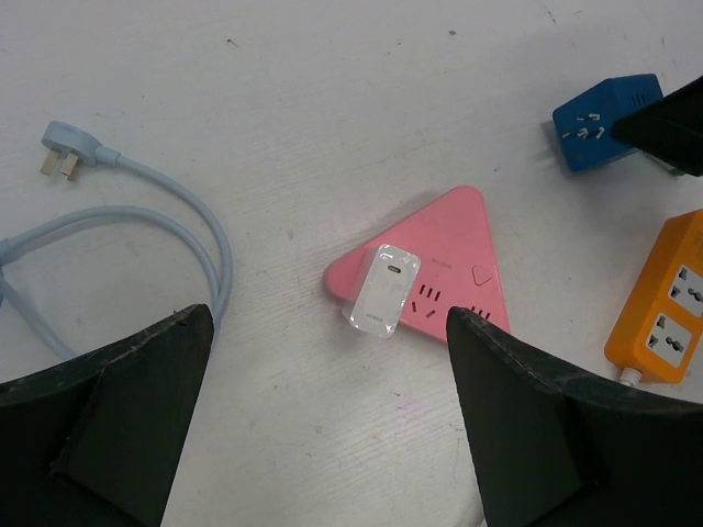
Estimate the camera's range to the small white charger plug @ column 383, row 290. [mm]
262

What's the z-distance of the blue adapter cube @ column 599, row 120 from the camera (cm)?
35.0

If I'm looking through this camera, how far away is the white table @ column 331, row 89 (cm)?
37.8

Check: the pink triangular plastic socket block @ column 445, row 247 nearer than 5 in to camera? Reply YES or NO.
NO

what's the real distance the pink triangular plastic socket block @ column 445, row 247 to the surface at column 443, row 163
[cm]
9.8

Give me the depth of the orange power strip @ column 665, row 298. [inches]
14.0

